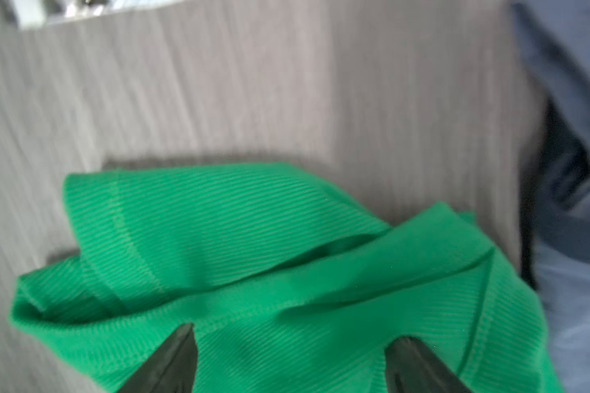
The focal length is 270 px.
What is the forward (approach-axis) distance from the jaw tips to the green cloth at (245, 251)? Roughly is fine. 2cm.
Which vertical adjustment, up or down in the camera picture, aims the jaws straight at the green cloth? Up.
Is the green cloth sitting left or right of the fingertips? Left.
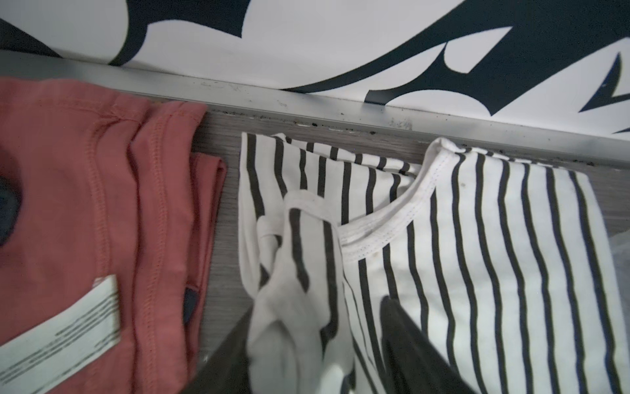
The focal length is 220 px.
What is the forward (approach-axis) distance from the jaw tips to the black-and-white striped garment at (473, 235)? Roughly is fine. 7cm.
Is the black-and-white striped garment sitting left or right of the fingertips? Right.
